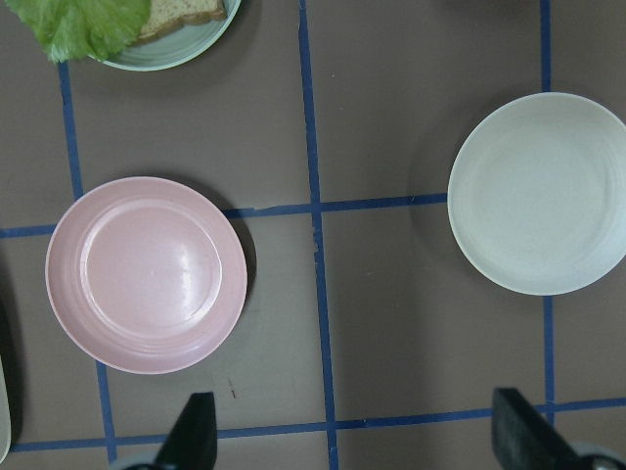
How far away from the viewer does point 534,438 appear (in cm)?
11.9

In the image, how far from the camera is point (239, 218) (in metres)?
0.479

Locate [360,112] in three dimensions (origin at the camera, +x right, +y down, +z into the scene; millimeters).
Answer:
(44, -126, 466)

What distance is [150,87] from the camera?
461 millimetres

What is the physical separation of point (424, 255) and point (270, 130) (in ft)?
0.684

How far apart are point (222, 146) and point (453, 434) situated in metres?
0.406

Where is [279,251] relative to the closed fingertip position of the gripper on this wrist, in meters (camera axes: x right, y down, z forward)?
(-0.053, -0.040, 0.323)

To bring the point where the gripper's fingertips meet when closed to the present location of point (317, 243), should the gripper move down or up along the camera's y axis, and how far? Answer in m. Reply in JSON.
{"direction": "up", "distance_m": 0.049}

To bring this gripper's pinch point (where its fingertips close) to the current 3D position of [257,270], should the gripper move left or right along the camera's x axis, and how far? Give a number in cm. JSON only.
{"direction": "left", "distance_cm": 7.6}

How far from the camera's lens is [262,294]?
489 millimetres

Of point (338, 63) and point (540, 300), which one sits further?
point (540, 300)

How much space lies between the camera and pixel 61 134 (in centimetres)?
46.7

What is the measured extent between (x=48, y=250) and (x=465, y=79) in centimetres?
45.9

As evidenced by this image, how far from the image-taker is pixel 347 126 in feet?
1.535

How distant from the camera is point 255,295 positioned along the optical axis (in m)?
0.489

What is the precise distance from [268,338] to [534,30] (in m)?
0.423

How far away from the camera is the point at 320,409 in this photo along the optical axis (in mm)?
505

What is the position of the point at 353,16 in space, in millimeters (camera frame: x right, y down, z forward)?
(36, -219, 455)

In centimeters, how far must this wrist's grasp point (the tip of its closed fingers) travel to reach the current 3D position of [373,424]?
38.3

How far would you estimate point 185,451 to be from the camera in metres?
0.114

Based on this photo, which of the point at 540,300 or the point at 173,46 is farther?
the point at 540,300

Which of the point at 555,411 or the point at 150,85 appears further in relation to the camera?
the point at 555,411

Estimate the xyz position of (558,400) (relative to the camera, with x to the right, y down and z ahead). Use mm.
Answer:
(270, 187, 506)

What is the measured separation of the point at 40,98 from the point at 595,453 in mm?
716

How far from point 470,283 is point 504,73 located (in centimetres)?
22.0
